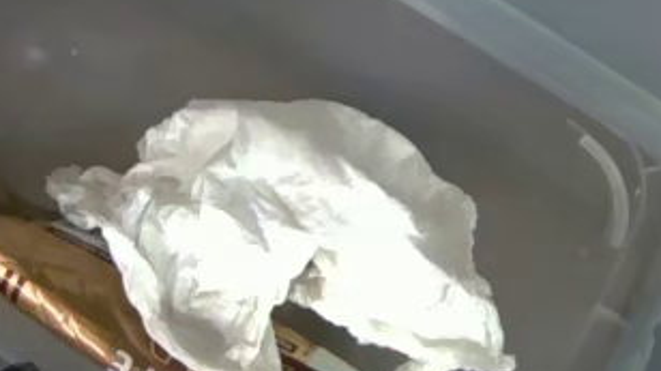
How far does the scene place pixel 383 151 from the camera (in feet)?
0.614

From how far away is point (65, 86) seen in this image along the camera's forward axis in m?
0.236

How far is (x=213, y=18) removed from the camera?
0.240 metres

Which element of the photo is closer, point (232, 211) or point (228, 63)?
point (232, 211)

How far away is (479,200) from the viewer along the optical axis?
23.1 centimetres

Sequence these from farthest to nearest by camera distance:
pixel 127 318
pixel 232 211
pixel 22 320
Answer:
pixel 22 320
pixel 127 318
pixel 232 211

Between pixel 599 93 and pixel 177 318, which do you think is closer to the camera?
pixel 177 318

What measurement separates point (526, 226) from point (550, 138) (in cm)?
3.2

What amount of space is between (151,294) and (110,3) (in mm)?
105

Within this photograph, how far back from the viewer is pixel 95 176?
8.56 inches

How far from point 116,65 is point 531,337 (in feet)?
0.536

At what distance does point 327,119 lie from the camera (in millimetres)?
183

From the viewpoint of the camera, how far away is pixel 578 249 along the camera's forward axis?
22.9 centimetres

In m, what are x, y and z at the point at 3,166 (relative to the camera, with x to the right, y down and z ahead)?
(-0.103, -0.006, 0.231)

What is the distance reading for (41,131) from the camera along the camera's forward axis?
0.233m

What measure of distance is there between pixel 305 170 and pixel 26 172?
10.7 centimetres

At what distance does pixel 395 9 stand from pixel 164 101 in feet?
0.277

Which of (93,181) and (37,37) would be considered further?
(37,37)

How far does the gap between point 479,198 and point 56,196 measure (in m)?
0.131

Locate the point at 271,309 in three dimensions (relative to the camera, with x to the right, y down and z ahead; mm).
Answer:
(-16, 35, 205)

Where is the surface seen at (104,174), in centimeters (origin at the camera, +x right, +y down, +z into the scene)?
(-6.8, -0.4, 21.9)

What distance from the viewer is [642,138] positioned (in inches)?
9.16

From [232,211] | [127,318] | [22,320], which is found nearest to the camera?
[232,211]
